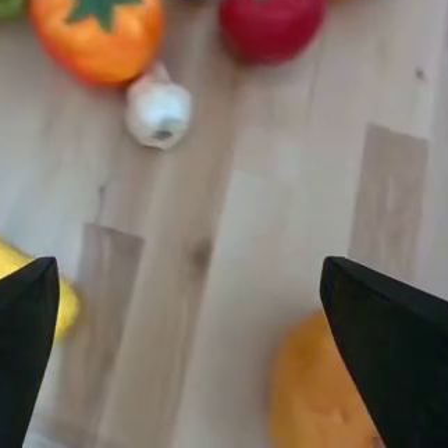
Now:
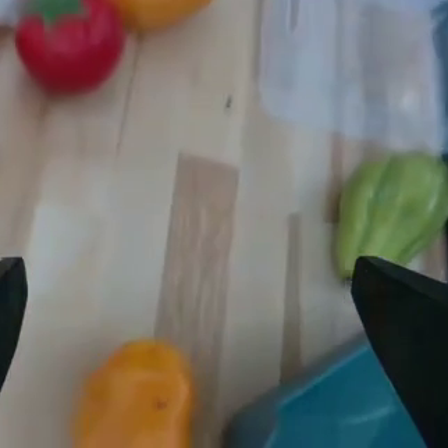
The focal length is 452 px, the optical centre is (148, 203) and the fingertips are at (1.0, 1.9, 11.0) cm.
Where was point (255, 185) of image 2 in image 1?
[447, 160]
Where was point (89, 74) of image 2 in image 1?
[291, 42]
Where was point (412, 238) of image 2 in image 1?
out of view
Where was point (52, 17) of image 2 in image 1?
out of view
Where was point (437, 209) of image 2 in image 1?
out of view
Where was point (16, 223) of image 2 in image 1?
[211, 188]
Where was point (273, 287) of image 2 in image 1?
out of view
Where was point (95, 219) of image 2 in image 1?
[284, 187]
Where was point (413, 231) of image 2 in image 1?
out of view
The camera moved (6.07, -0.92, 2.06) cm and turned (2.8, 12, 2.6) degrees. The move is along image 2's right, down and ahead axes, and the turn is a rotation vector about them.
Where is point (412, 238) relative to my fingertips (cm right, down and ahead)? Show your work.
Match in image 1: out of view, so can't triangulate
Estimated depth ≈ 29.7 cm
Right of the camera ≈ 17.5 cm
Down from the camera ≈ 2.3 cm
From the fingertips = (right, down, depth) - fingertips = (17.5, 2.3, 29.7) - (1.0, 1.9, 11.0) = (16.5, 0.4, 18.7) cm
Is that point where the fingertips would close? no
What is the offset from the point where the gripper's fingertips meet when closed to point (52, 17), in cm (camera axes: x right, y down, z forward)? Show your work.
Match in image 1: out of view, so can't triangulate
Estimated depth ≈ 25.4 cm
Right of the camera = (x - centre x) × depth / focal length = (52 - 148) × 25.4 / 452 = -5.4 cm
Down from the camera = (y - centre y) × depth / focal length = (17 - 203) × 25.4 / 452 = -10.5 cm
From the fingertips = (right, down, depth) - fingertips = (-5.4, -10.5, 25.4) - (1.0, 1.9, 11.0) = (-6.4, -12.4, 14.4) cm
Is that point where the fingertips would close? no
